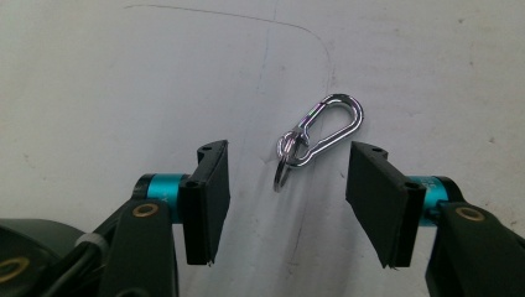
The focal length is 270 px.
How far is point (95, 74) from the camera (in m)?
0.155
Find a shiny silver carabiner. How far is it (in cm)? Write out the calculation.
Pixel: (296, 139)
Opposite edges: (278, 163), (356, 101)
Size in pixels = sqrt((356 - 278)^2 + (163 - 101)^2) = 100 px
Actual size: about 5.1 cm
Distance = focal length * actual size / size in pixels = 270 * 5.1 / 100 = 13.8 cm
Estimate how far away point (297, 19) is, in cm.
15.5
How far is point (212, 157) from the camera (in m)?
0.089
